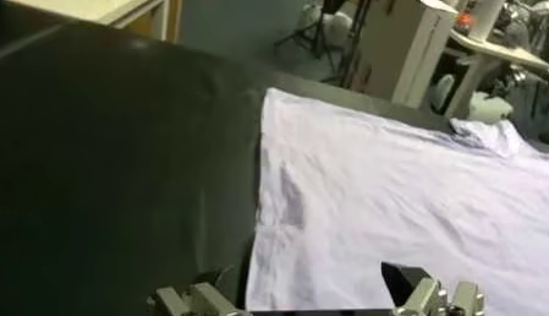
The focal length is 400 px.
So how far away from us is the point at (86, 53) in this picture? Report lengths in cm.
about 58.2 cm
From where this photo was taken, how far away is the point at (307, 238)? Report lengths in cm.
about 35.9 cm
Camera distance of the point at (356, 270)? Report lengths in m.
about 0.338 m
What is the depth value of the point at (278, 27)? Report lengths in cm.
about 397.8 cm
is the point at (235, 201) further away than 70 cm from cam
no
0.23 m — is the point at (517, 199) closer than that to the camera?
no
